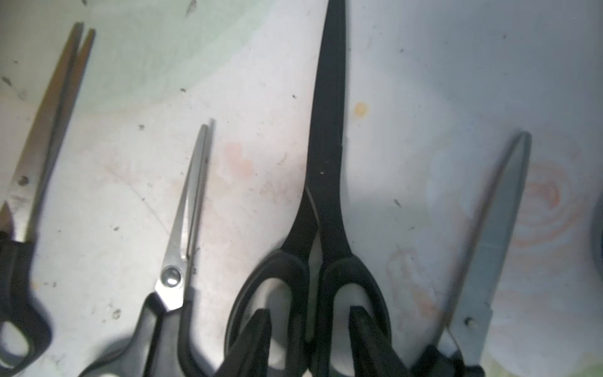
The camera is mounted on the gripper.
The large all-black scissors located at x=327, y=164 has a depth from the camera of 3.7 in.
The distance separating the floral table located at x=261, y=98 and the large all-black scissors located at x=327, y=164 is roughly 1.6 in.
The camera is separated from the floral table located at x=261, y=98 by 3.7 in.
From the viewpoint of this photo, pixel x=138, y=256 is 3.8 in away.
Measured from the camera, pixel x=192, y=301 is 3.8 in away.
